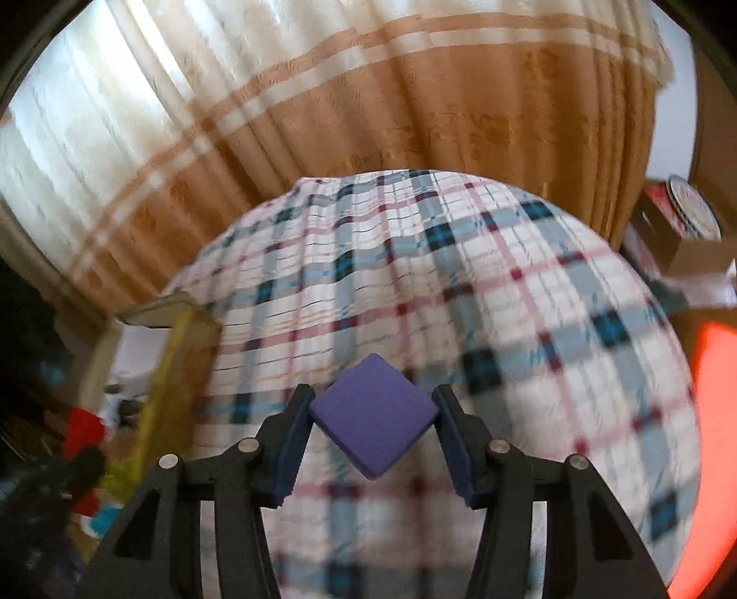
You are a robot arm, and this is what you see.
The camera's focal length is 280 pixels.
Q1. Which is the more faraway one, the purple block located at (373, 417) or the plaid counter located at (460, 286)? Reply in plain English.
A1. Between the purple block located at (373, 417) and the plaid counter located at (460, 286), the more distant from the lens is the plaid counter.

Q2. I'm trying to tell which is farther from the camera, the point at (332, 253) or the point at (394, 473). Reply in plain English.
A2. When the point at (332, 253) and the point at (394, 473) are compared by camera distance, the farther is the point at (332, 253).

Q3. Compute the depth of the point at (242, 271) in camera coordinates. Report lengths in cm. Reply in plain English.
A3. In this image, the depth of the point at (242, 271) is roughly 27.0 cm.

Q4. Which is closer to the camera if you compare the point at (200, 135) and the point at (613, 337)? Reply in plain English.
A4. Looking at the point at (200, 135) and the point at (613, 337), what sits nearer the lens is the point at (613, 337).

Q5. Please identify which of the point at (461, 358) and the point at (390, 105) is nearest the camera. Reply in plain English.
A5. In the comparison between the point at (461, 358) and the point at (390, 105), the closer to the camera is the point at (461, 358).

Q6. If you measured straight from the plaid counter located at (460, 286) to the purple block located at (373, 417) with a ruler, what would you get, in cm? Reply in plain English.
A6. The segment joining the plaid counter located at (460, 286) and the purple block located at (373, 417) has a length of 10.7 cm.

